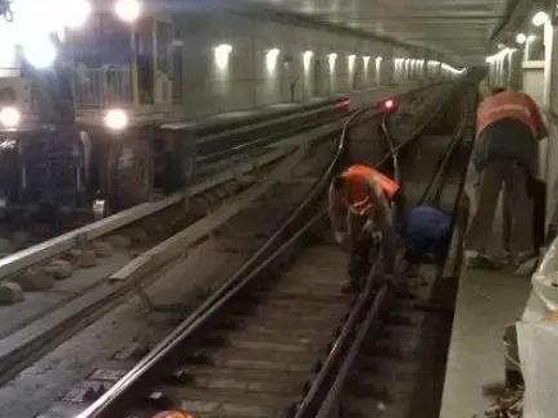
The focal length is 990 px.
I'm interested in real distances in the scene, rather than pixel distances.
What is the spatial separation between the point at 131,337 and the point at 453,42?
44964mm

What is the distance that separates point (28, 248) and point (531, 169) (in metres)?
5.86

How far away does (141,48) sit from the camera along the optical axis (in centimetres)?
1514

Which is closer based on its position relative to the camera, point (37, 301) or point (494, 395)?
point (494, 395)

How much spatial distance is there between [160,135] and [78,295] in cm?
639

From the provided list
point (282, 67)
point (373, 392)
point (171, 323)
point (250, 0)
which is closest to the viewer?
point (373, 392)

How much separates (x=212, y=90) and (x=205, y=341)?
16.9 m

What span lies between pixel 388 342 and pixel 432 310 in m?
1.42

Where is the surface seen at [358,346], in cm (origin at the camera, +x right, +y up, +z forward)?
(64, -112, 805)

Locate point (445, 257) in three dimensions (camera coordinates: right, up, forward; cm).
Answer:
(200, -58, 1195)

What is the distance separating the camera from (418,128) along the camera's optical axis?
71.3 ft

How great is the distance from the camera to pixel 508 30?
1229 inches

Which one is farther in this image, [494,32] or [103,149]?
[494,32]

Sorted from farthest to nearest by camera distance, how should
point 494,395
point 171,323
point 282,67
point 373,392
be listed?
point 282,67, point 171,323, point 373,392, point 494,395

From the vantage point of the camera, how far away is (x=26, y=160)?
13.5 m

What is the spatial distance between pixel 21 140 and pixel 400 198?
206 inches

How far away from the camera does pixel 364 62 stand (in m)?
46.7

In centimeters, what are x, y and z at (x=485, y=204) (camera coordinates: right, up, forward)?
(201, 4, 972)

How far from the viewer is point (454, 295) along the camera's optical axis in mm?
10457

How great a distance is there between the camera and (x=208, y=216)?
13.7 meters

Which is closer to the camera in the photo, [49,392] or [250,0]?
[49,392]

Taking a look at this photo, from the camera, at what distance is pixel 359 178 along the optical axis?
9169 mm

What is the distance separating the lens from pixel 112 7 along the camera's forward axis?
1494 centimetres
